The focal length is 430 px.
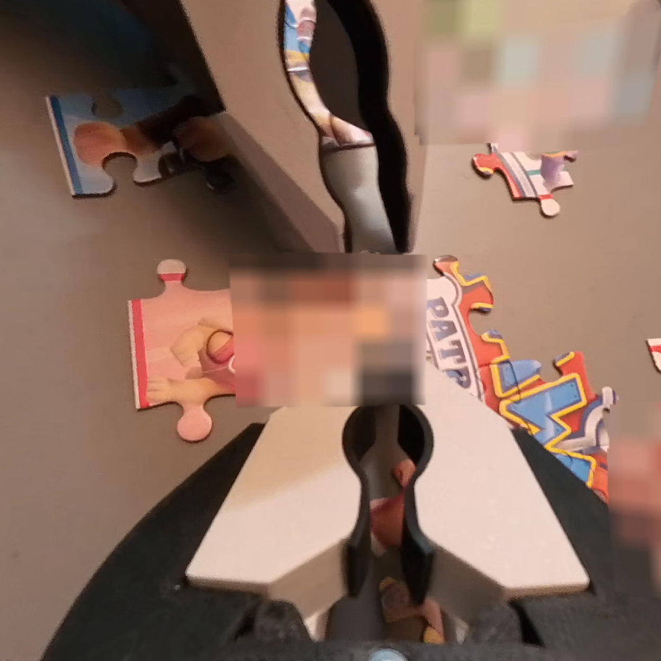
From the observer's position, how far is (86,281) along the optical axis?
0.160m

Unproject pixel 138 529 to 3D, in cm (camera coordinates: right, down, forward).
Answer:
(-3.1, 3.4, 7.4)

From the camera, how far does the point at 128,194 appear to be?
6.83 inches

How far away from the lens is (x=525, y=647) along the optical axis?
0.148 feet

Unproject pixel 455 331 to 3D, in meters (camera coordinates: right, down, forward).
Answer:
(0.050, 0.002, 0.160)

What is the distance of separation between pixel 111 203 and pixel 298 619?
0.521 ft

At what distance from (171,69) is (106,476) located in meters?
0.157

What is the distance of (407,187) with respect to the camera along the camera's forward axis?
0.477 feet

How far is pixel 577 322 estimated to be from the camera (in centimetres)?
16.5

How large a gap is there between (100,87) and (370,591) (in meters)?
0.207

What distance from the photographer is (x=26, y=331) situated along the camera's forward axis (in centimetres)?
15.2

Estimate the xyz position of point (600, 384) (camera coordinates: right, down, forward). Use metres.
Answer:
(0.110, 0.022, 0.155)

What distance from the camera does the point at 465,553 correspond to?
61 millimetres

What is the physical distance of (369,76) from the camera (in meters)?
0.140

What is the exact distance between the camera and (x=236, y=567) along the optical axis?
64 mm
